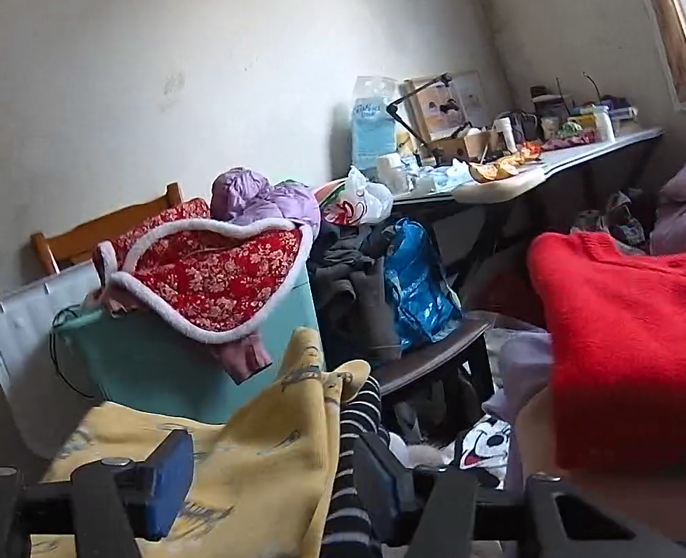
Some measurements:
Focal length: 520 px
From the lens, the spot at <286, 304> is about 38.2 in away.
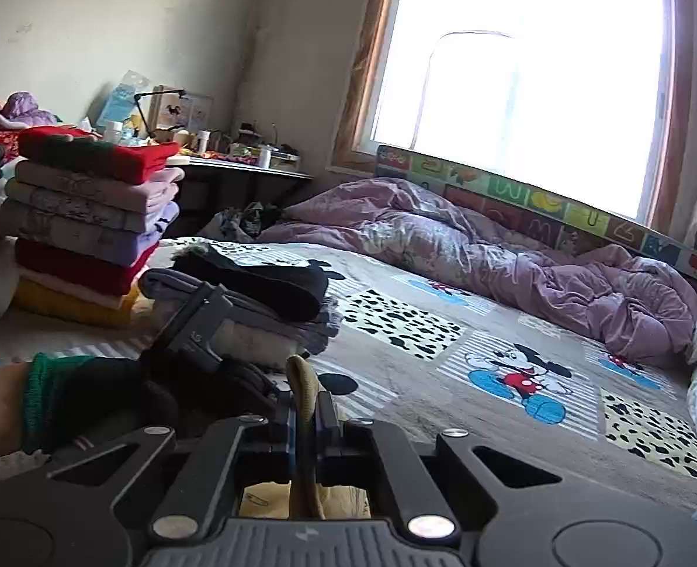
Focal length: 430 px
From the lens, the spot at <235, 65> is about 88.7 in away.
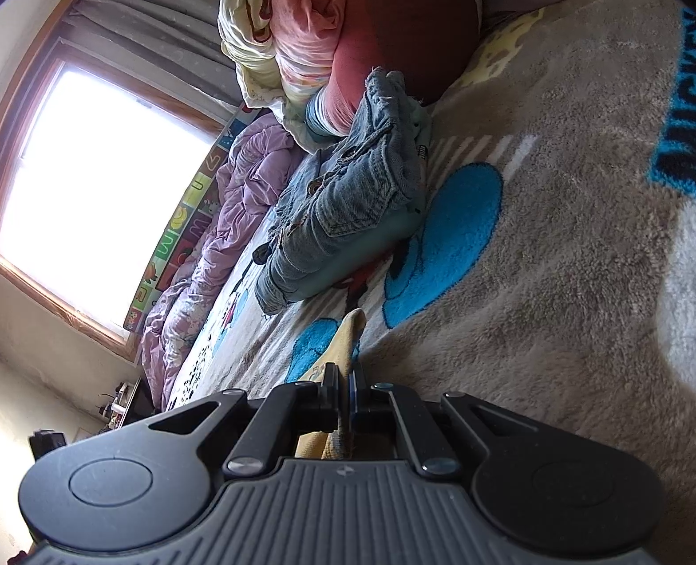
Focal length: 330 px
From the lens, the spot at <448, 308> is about 5.5 in away.
